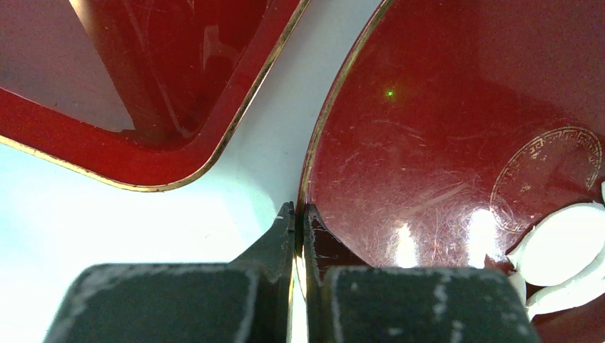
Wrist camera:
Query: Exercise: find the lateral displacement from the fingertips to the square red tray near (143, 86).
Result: It comes to 0.061 metres to the left.
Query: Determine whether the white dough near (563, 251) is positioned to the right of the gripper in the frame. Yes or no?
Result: Yes
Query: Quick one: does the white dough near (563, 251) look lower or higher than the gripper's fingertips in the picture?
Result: In the picture, the white dough near (563, 251) appears lower than the gripper's fingertips.
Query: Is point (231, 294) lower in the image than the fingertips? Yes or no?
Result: Yes.
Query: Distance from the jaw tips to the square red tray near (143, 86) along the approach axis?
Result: Something like 0.020 metres.
